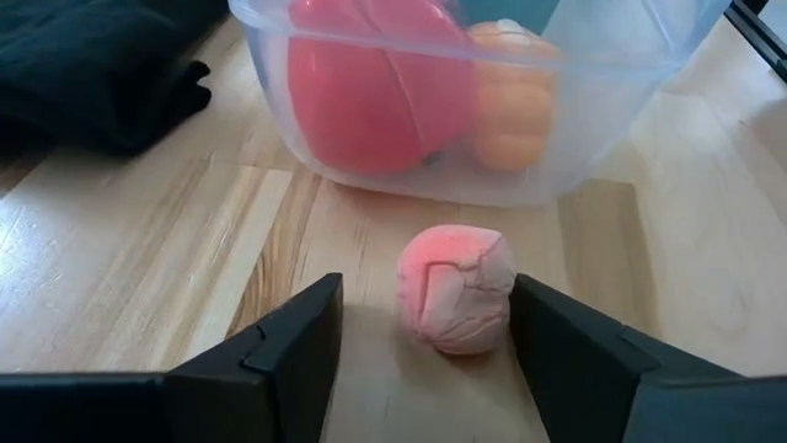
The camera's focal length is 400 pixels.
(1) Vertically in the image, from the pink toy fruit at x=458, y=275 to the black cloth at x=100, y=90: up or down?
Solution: Up.
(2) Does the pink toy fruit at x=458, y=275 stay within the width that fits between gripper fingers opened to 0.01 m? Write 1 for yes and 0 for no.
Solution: 0
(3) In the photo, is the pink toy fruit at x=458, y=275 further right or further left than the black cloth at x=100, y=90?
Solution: Right.
